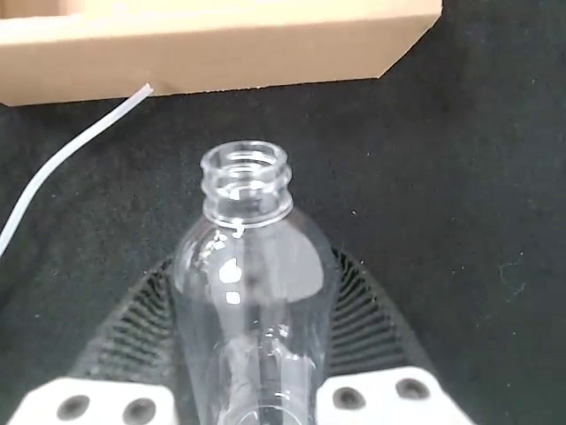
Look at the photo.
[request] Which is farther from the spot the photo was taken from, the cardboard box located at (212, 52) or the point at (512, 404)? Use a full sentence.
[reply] Of the cardboard box located at (212, 52) and the point at (512, 404), the more distant from the viewpoint is the point at (512, 404).
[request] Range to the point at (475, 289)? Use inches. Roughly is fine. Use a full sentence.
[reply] Along the camera's viewing axis, the point at (475, 289) is 7 inches out.
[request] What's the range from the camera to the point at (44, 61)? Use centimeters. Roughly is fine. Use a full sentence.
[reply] The camera is separated from the point at (44, 61) by 13 centimeters.
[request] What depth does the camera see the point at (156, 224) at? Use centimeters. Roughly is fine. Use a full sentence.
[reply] In camera coordinates, the point at (156, 224) has a depth of 16 centimeters.
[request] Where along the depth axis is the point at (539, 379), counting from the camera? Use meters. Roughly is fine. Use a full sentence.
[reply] The camera is separated from the point at (539, 379) by 0.18 meters.
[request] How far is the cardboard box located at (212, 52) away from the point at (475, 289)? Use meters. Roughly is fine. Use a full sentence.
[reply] As the crow flies, the cardboard box located at (212, 52) to the point at (475, 289) is 0.14 meters.
